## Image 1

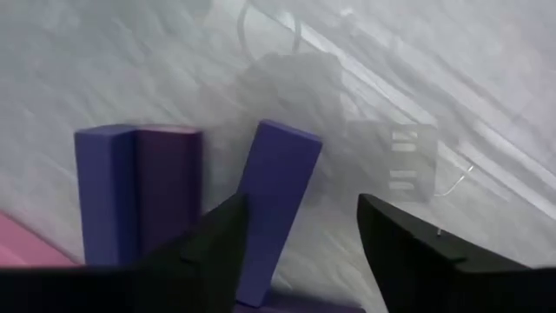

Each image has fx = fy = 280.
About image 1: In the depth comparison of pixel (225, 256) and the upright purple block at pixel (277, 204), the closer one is pixel (225, 256).
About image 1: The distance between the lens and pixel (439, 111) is 10.7 centimetres.
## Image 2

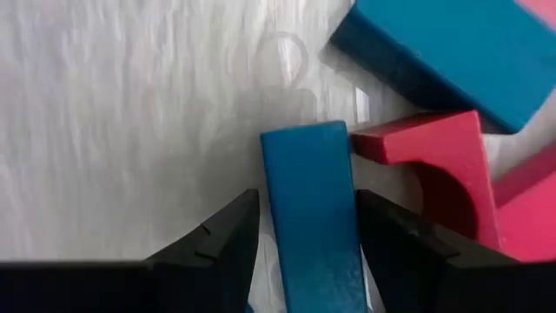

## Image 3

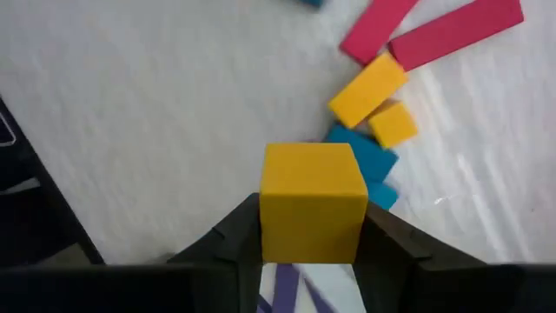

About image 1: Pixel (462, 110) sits 10.6 centimetres from the camera.
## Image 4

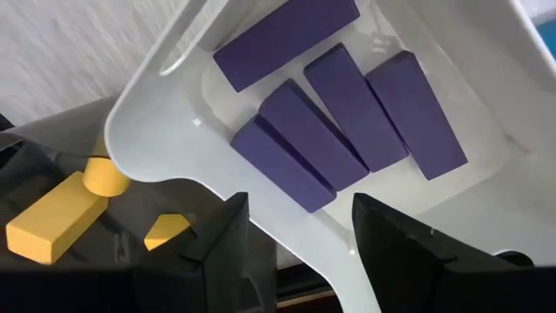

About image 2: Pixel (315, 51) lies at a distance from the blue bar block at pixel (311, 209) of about 5.8 centimetres.
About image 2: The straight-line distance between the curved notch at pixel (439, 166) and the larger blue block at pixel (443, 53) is 3.2 centimetres.
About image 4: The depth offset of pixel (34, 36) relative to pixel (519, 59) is 8.5 centimetres.
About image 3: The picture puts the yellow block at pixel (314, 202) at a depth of 8.0 centimetres.
